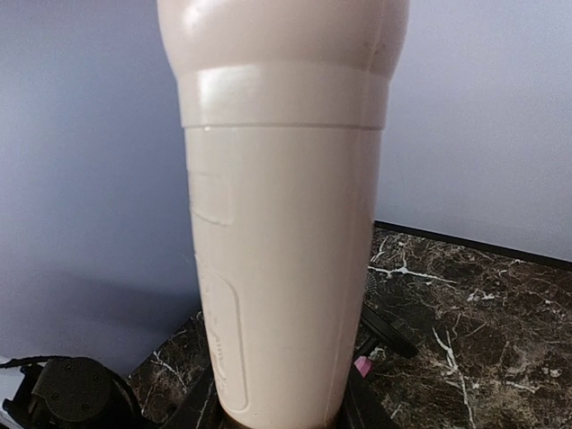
Which lies at the greater depth: the point at (506, 387) or the point at (231, 263)?
point at (506, 387)
what depth is the point at (413, 271) at
Give it in meters.
0.495
How far is the point at (188, 199) from me, looking through this camera, in meters?
0.672
Please compute the straight-line distance between the point at (506, 387) and the point at (402, 227). Give it in meters.
0.378
How far is the point at (198, 412) from me, looking through this camera, in meters?
0.061
